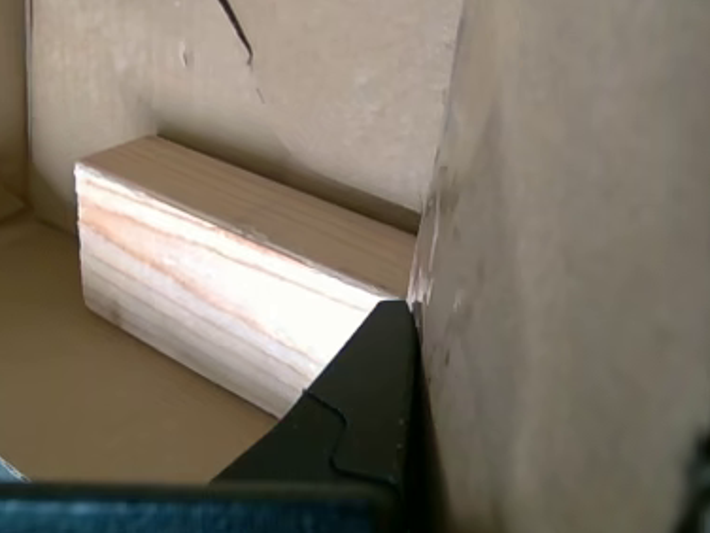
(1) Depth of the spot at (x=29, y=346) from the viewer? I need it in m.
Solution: 0.264
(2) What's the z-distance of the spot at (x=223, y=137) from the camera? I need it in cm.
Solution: 26.7
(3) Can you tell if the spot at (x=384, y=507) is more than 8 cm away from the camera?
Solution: No
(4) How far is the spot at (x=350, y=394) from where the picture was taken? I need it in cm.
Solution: 7.7
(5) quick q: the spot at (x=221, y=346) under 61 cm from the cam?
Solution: Yes
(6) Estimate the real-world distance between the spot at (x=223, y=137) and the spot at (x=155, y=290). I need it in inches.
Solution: 2.3
